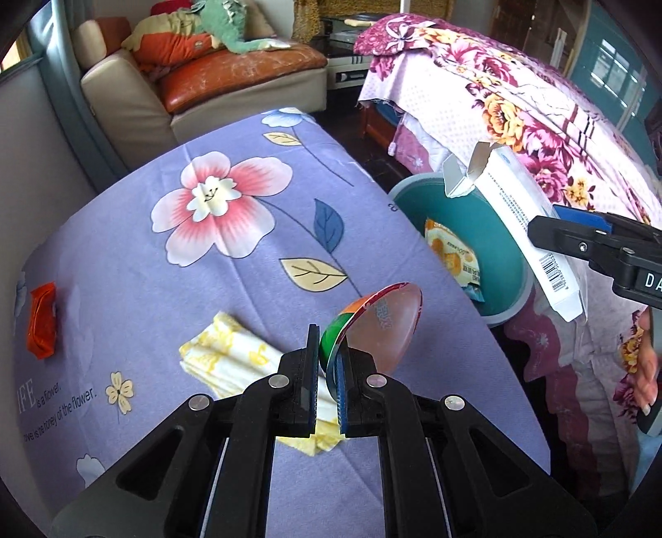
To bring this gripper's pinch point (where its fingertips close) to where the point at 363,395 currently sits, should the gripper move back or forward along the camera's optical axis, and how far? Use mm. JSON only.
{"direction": "back", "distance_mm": 56}

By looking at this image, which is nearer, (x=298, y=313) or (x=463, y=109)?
(x=298, y=313)

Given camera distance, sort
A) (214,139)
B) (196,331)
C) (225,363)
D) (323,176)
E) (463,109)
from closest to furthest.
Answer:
(225,363) < (196,331) < (323,176) < (214,139) < (463,109)

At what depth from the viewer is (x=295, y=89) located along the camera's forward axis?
0.81 metres

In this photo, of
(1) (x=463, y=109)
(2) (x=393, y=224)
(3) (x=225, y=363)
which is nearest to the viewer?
(3) (x=225, y=363)

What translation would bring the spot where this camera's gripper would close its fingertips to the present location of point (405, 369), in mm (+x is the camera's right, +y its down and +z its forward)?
(61, 40, 42)

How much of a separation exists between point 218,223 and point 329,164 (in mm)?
136

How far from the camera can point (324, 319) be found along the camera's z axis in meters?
0.19

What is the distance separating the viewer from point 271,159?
27.6cm

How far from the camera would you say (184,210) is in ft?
0.80

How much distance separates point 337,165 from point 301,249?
0.11m

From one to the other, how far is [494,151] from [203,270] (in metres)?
0.24

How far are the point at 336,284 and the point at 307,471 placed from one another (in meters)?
0.15

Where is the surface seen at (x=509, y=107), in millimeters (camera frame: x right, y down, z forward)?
(343, -298, 301)

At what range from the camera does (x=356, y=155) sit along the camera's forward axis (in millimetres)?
1018

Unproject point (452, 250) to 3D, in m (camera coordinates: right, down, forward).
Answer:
(0.205, -0.030, 0.371)

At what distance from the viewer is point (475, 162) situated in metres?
0.13

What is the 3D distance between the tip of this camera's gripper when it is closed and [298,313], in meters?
0.07

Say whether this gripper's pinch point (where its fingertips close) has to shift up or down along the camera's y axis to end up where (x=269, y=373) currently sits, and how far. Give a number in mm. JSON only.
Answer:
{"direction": "down", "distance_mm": 37}

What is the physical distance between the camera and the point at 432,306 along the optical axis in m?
0.19

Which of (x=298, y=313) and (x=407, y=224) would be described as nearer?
(x=298, y=313)

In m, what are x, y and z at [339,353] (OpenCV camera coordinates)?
(0.006, 0.033, 0.095)

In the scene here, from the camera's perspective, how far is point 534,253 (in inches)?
4.63

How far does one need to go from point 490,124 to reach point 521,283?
0.32 meters

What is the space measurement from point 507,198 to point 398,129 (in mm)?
589

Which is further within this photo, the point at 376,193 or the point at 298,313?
the point at 376,193

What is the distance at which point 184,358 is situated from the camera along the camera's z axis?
0.510ft
